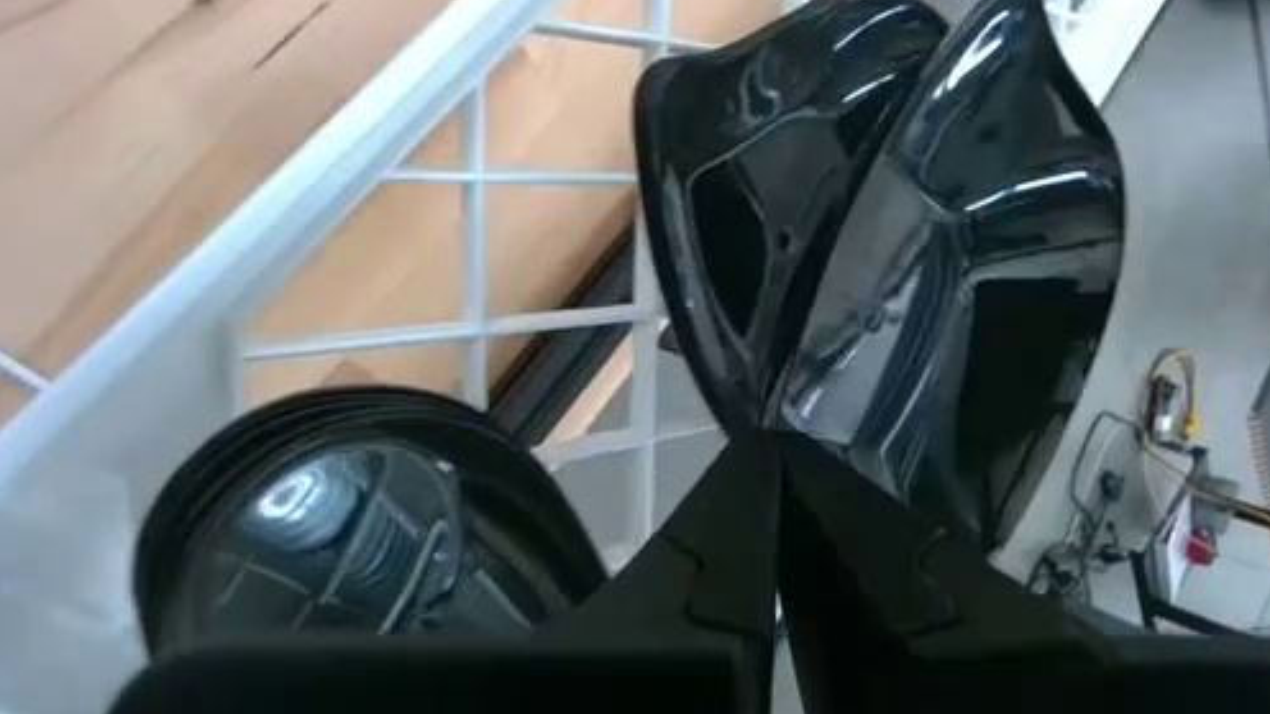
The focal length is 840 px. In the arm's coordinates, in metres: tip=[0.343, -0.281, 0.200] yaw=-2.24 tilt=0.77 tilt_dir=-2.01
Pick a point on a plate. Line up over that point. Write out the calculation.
Plate: pixel (884, 241)
Where the gripper would land: (273, 286)
Error right in the picture ≈ 0.031 m
Error up in the picture ≈ 0.026 m
Picture right, in the arm's axes = (cos(yaw), sin(yaw)) = (cos(-2.24), sin(-2.24)) = (-0.620, -0.784)
Picture up, in the arm's axes = (-sin(yaw), cos(yaw)) = (0.784, -0.620)
Move = error right × picture right + error up × picture up = 0.031 × (-0.620, -0.784) + 0.026 × (0.784, -0.620) = (0.001, -0.040) m
Target = tip + move = (0.343, -0.281) + (0.001, -0.040) = (0.344, -0.321) m
Length of the move = √(0.001² + (-0.040)²) = 0.040 m
Lined up before the move (within 0.02 m)? 0.040 ≥ 0.02, so no
